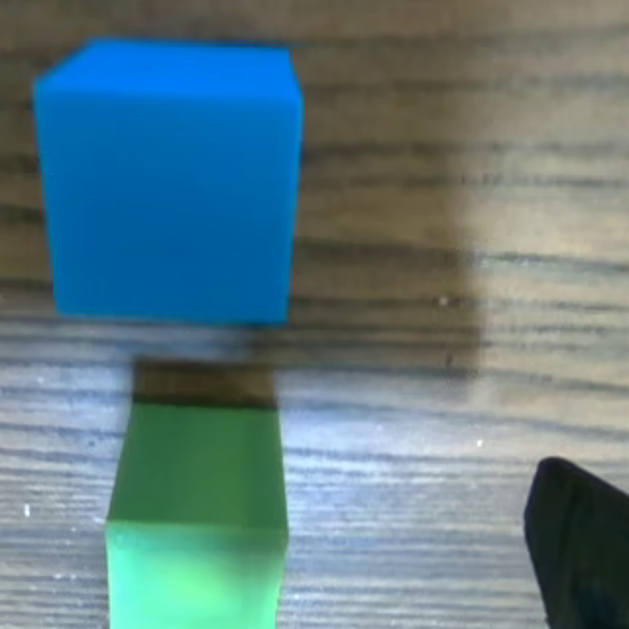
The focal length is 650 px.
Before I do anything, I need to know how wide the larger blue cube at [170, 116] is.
26 mm
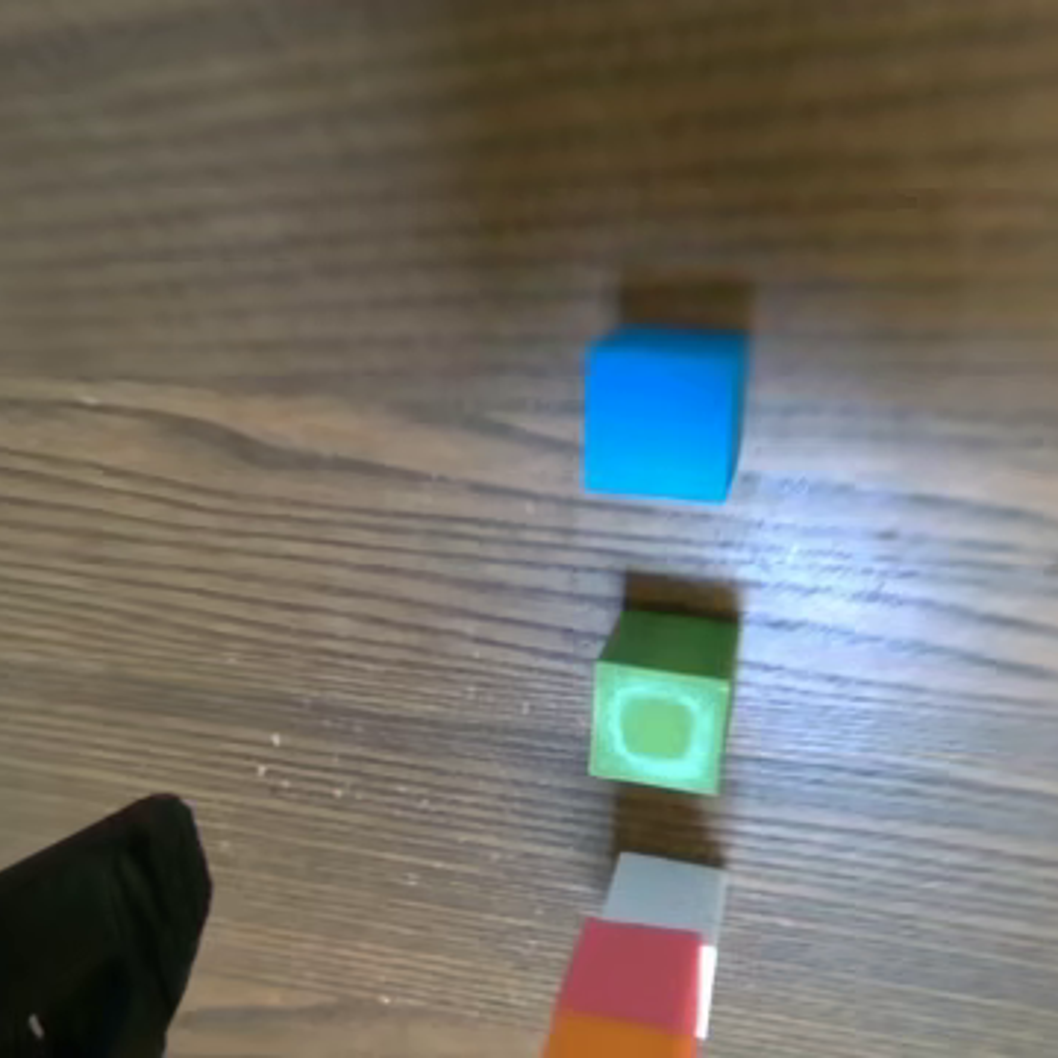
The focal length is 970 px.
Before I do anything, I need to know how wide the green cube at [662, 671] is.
26 mm
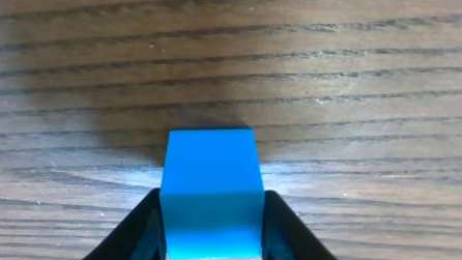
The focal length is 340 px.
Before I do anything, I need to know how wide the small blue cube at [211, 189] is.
25 mm
